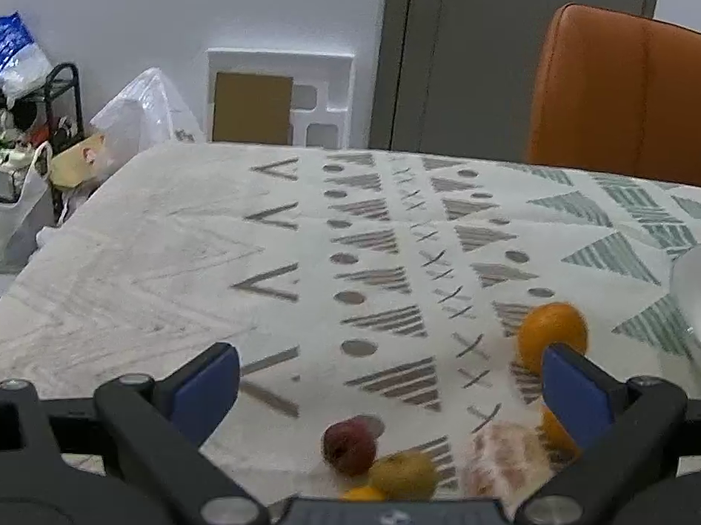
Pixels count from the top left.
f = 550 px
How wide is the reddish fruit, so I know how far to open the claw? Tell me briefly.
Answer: The reddish fruit is roughly 2.3 cm across.
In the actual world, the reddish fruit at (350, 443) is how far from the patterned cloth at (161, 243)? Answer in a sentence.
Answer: The actual distance between the reddish fruit and the patterned cloth is close to 21.2 cm.
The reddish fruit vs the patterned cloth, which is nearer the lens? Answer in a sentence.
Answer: Between the patterned cloth and the reddish fruit, the nearer to the camera turns out to be the reddish fruit.
